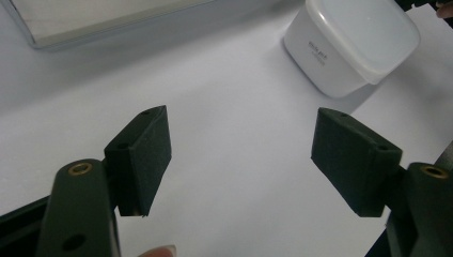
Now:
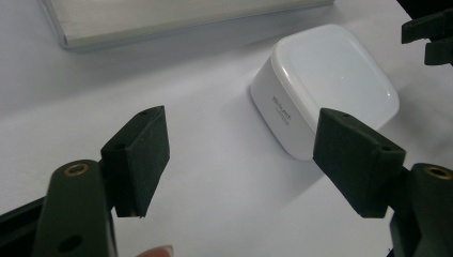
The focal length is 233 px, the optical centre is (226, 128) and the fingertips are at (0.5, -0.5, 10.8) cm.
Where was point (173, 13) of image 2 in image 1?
[147, 0]
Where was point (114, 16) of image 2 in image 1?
[84, 9]
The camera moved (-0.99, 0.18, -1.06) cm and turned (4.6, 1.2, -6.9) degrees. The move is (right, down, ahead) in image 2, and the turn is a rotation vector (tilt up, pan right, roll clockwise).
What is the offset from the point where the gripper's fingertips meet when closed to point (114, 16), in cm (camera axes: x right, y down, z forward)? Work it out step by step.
Same point in image 1: (84, 9)
Lens distortion: small
Without the rotation = (84, 9) rotated by (-4.6, -1.2, 6.9) degrees = (97, 15)
Shift in x = 97 - 114 = -17 px
Pixels from centre = 97 - 226 = -129 px
Depth = (focal length × move right - pixels from centre × move ahead) / shift = (233 × (-0.99) - (-129) × (-1.06)) / (-17) = (-230.67 - 136.74) / (-17) = -367.41 / (-17) = 21.6 cm
Right of the camera ≈ -10.5 cm
Down from the camera ≈ -10.5 cm
From the fingertips = (right, down, depth) - fingertips = (-10.5, -10.5, 21.6) - (0.5, -0.5, 10.8) = (-11.0, -10.0, 10.8) cm
Between the fingers? no
